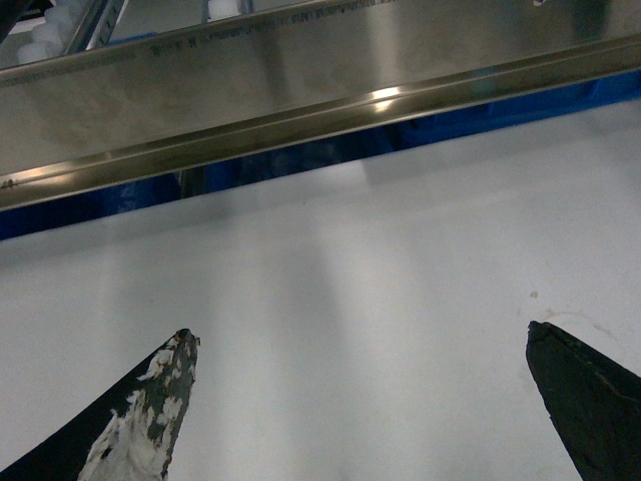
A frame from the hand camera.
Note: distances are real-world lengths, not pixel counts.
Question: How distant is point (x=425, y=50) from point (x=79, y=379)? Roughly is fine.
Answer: roughly 362 millimeters

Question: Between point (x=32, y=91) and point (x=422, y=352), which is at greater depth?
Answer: Farther: point (x=422, y=352)

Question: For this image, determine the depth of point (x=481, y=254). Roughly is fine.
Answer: Roughly 343 millimeters from the viewpoint.

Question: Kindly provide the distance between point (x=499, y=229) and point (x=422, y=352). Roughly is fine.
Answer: Roughly 132 millimeters in a straight line.

